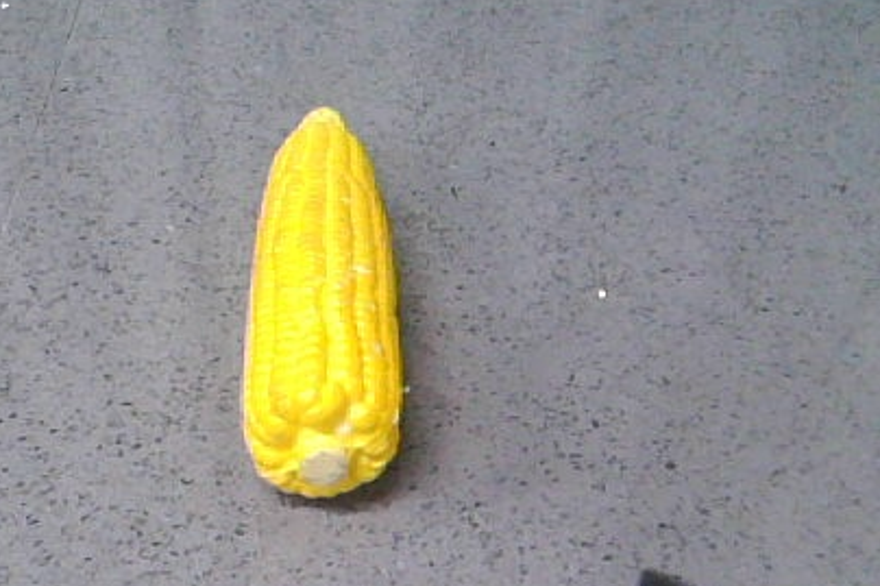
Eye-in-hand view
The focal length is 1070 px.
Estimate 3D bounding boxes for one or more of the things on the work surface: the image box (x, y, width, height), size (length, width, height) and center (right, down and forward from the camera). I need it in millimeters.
1. yellow corn cob: [242, 107, 161, 390]; [156, 45, 50]; [-37, -2, 353] mm

